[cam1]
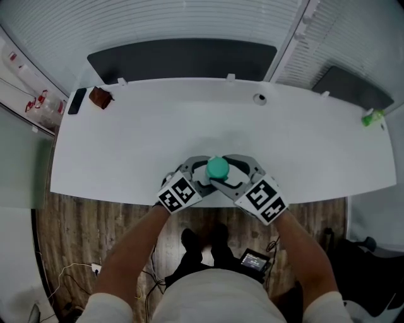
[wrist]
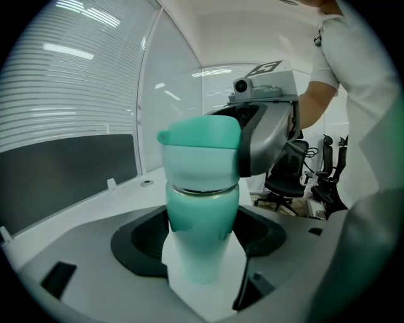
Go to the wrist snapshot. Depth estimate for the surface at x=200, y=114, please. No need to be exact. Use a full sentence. The surface at x=200, y=114 sits 1482 millimetres from the camera.
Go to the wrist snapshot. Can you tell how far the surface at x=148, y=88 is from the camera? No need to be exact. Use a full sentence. Measured from the camera, the surface at x=148, y=88 is 498 millimetres away.
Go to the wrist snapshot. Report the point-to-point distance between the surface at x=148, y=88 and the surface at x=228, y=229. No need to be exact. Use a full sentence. Between the surface at x=148, y=88 and the surface at x=228, y=229, the distance is 793 millimetres.
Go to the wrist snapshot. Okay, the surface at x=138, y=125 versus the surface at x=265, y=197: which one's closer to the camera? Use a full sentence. When the surface at x=138, y=125 and the surface at x=265, y=197 are compared by distance to the camera, the closer is the surface at x=138, y=125.
